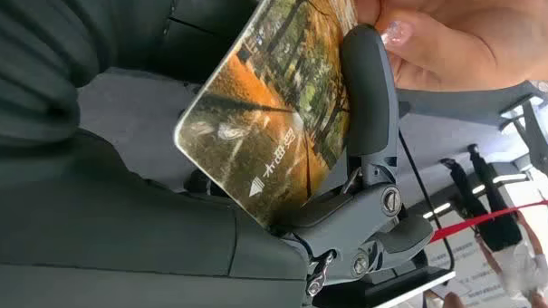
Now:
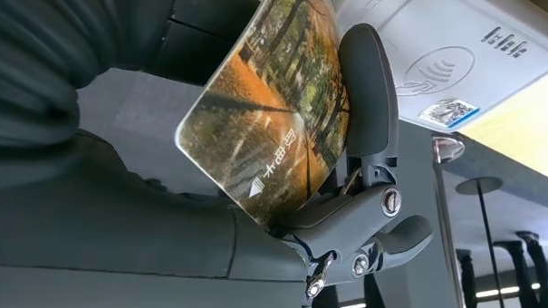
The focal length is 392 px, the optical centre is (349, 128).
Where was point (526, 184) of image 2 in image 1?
[432, 101]
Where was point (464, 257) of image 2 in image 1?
hidden
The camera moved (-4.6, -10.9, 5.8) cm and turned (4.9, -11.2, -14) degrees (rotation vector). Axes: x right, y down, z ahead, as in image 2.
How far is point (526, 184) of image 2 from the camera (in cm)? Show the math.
In image 1: (432, 101)
Lens distortion: small
With the camera's turn undone = (432, 101) rotated by (-4.9, 11.2, 14) degrees = (516, 166)
Parallax in y = 166 - 184 = -18 px
Pixels from centre = 166 - 128 = 38 px
Depth = (focal length · move down - pixels from centre · move ahead) / parallax = (392 · (-10.9) - 38 · 5.8) / (-18) = (-4272.8 - 220.4) / (-18) = -4493.2 / (-18) = 249.6 cm
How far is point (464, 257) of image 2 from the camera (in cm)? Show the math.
In image 1: hidden, so can't triangulate
Depth by eye ≈ 393.3 cm
